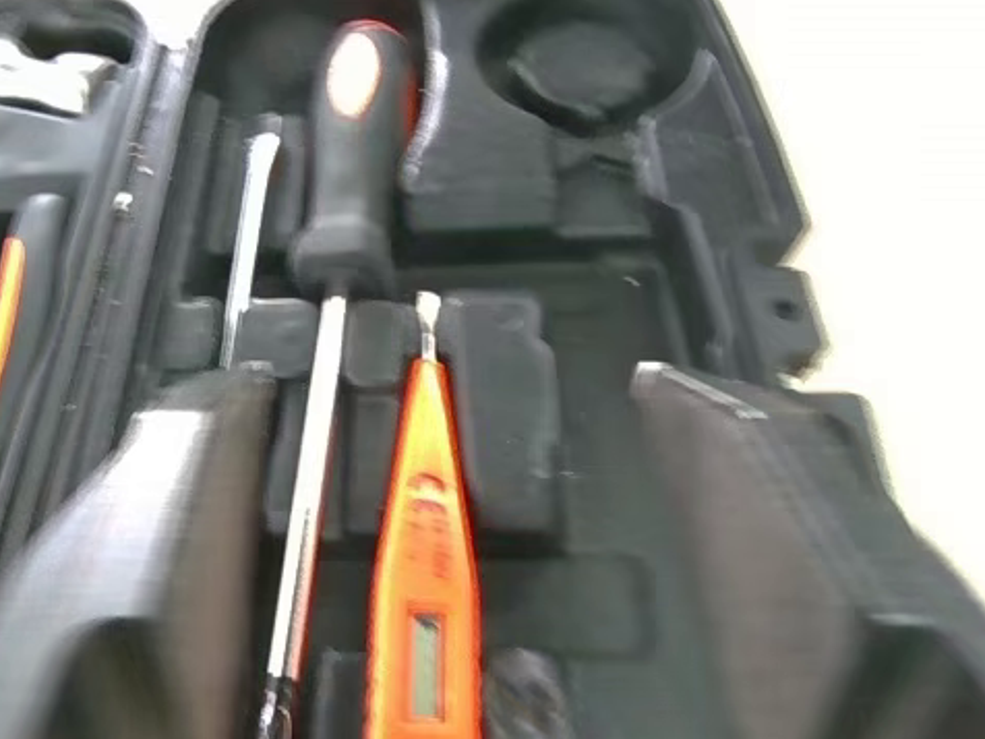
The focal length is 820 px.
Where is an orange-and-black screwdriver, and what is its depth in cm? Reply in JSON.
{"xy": [425, 677], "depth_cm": 11.0}
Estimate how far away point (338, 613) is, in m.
0.154
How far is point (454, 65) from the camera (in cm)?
20.7
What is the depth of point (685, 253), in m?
0.173
